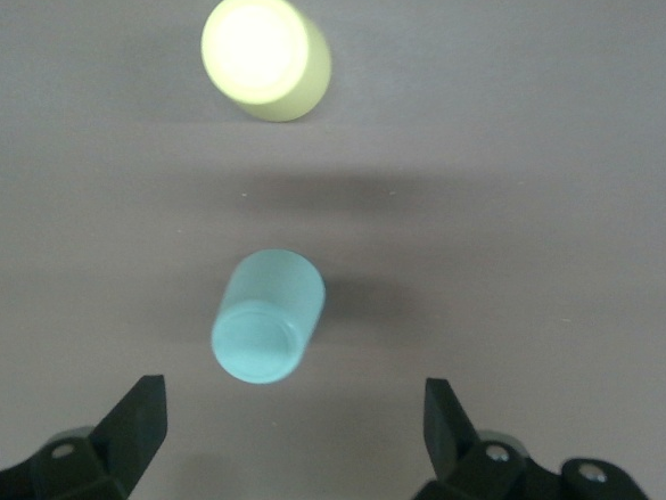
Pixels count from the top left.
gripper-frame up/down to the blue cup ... 0.5 cm up
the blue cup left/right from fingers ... 2.1 cm to the left
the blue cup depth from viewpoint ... 26.3 cm
